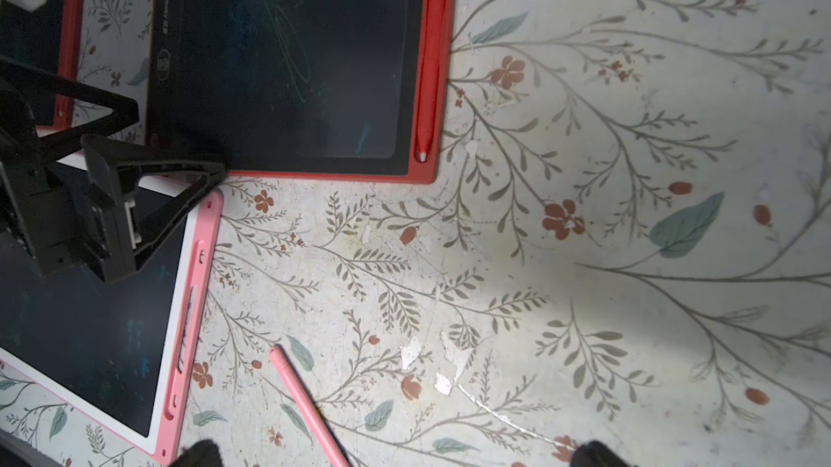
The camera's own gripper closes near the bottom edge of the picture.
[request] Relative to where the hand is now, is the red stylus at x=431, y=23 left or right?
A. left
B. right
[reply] B. right
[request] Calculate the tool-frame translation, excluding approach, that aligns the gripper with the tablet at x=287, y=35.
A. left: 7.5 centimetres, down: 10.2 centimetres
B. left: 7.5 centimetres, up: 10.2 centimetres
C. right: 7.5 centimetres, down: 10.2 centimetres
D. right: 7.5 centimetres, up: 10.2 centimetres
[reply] B. left: 7.5 centimetres, up: 10.2 centimetres
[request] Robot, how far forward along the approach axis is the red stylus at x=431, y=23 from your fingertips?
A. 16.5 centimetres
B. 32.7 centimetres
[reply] A. 16.5 centimetres
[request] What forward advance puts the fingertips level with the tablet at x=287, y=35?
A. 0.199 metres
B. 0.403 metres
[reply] A. 0.199 metres
